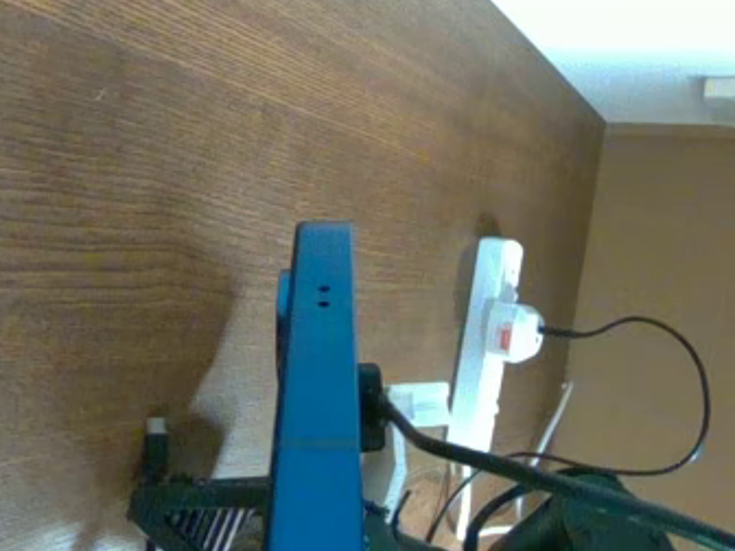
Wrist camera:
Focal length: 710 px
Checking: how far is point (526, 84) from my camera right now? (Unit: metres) 0.695 m
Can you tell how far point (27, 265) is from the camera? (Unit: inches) 10.3 in
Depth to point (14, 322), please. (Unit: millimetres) 259 mm
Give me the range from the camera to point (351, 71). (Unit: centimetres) 43.2 cm
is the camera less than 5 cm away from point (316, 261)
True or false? False
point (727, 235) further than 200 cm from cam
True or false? False
